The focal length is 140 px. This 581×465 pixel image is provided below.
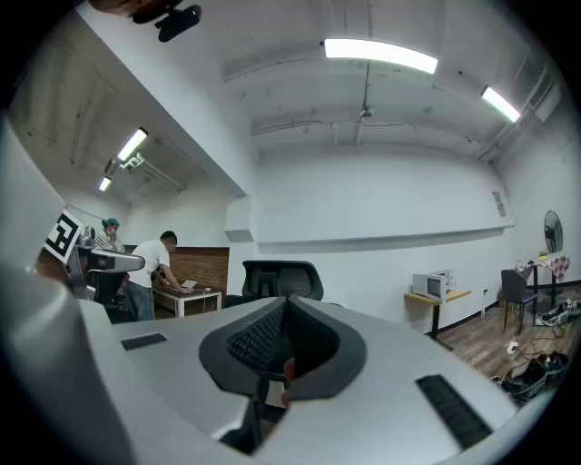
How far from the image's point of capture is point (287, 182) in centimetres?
207.2

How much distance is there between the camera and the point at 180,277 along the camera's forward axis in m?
2.213

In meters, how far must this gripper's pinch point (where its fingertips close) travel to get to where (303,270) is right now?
0.407

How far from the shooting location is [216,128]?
118.4 centimetres

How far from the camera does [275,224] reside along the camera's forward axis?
6.292 feet

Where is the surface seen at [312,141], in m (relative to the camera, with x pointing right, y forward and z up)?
(0.370, 2.106, 1.539)

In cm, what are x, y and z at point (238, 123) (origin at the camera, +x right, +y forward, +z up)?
(-74.8, 158.0, 150.6)

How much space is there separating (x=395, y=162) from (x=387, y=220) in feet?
3.527

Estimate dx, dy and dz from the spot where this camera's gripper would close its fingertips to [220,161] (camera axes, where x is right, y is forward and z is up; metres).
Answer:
(-0.777, 1.213, 0.817)

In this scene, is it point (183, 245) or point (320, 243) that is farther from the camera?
point (183, 245)

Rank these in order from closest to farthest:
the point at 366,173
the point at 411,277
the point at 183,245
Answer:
1. the point at 411,277
2. the point at 366,173
3. the point at 183,245

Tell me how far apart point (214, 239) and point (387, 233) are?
2.591m

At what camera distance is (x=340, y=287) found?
1.639m

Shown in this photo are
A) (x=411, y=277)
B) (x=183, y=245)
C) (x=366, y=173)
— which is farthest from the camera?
(x=183, y=245)

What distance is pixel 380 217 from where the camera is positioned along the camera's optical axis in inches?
64.11

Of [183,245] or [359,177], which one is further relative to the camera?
[183,245]

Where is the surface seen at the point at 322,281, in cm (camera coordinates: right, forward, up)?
(41.3, 171.2, -66.6)

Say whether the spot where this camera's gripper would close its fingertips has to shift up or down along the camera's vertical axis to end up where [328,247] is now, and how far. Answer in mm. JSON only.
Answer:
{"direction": "down", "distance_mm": 179}

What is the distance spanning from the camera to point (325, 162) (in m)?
2.031

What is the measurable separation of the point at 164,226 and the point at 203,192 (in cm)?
138.1

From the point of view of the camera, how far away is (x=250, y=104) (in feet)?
5.326

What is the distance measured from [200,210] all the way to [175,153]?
1423 millimetres

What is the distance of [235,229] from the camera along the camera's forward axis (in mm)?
1798

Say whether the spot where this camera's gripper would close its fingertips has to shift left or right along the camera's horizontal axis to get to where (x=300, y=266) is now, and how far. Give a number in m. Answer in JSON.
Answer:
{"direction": "right", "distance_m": 0.042}

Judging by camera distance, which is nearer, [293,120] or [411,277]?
[411,277]

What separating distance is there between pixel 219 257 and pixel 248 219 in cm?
91.4

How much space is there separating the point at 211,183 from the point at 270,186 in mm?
1401
